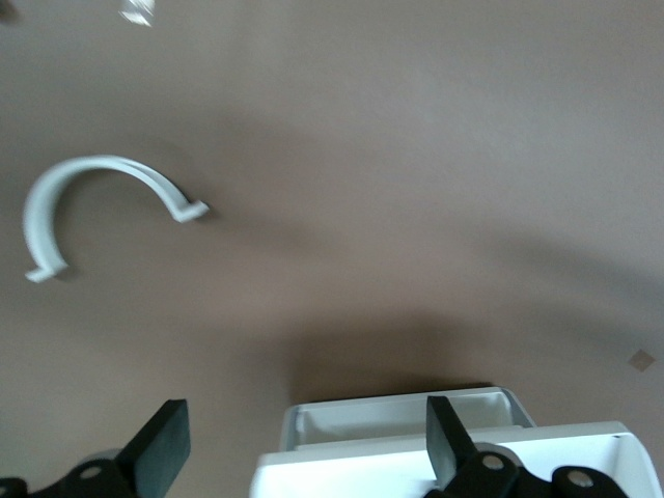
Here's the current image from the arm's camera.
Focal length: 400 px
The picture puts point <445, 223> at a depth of 0.436 metres.
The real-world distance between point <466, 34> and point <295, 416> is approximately 0.456 metres.
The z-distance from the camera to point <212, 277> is 0.447 metres.
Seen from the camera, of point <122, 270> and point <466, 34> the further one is point <122, 270>.
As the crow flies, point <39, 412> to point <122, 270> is 0.231 metres.
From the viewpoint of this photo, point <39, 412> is 0.496 metres away.
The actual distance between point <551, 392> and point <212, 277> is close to 0.447 metres.
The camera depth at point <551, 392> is 0.512 metres.
